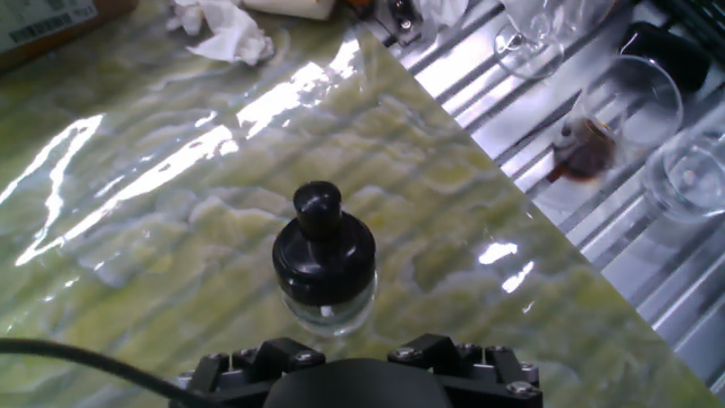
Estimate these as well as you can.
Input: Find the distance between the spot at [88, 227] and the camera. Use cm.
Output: About 43.0 cm
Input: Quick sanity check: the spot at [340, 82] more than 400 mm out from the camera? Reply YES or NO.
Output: YES
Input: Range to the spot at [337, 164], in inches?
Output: About 17.8 in
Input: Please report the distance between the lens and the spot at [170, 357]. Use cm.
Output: About 39.7 cm
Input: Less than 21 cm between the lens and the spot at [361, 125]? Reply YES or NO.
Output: NO
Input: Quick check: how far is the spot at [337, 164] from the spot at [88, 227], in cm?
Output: About 21.4 cm
